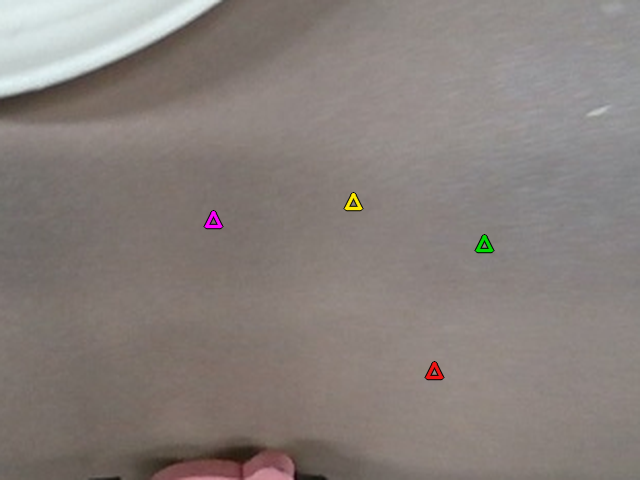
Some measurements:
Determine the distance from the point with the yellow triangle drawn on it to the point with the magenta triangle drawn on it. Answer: Approx. 2.9 centimeters.
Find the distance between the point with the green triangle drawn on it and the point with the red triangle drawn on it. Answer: Approx. 2.8 centimeters.
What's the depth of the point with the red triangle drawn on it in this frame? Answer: Approx. 16.8 centimeters.
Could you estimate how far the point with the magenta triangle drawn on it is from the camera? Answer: Approx. 16.4 centimeters.
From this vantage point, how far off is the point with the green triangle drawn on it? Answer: Approx. 16.6 centimeters.
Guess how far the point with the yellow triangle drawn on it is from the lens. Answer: Approx. 16.5 centimeters.
